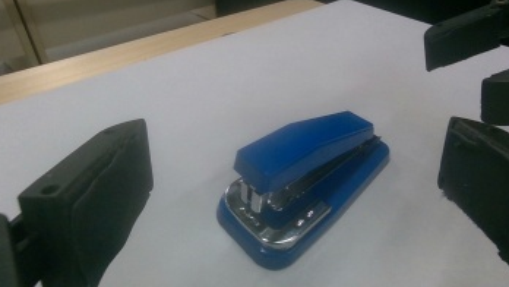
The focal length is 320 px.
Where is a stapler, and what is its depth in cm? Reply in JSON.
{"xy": [307, 169], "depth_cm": 17.6}
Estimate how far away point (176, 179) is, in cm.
22.0
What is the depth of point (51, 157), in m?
0.23
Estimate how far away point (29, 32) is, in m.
1.20
